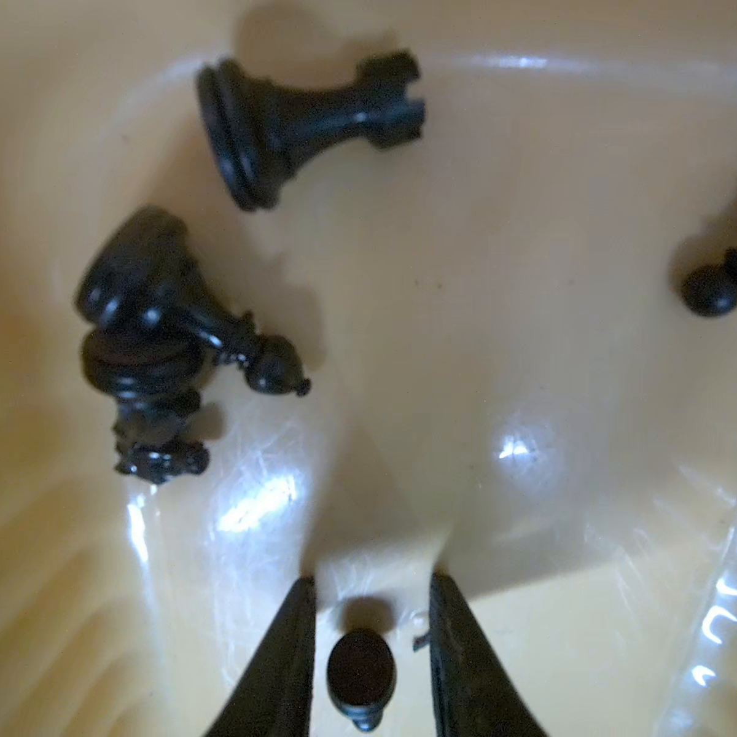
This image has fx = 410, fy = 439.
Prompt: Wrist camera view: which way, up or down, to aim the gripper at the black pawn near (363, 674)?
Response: In my own camera frame, to point at the black pawn near (363, 674) I have to go down.

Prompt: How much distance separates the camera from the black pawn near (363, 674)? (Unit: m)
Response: The picture puts the black pawn near (363, 674) at a depth of 0.091 metres.

